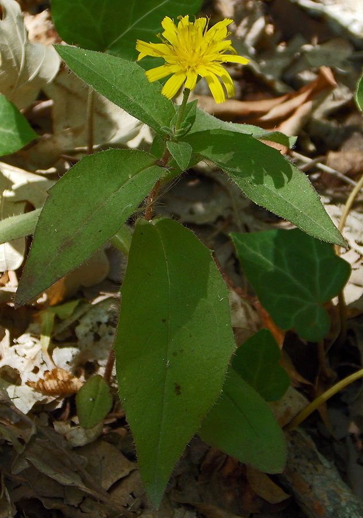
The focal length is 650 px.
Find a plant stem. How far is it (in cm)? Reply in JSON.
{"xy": [165, 160], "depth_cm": 13.2}
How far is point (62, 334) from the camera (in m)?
0.168
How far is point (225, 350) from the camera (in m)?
0.123
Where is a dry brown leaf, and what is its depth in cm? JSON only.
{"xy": [273, 108], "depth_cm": 21.3}
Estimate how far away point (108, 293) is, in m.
0.177
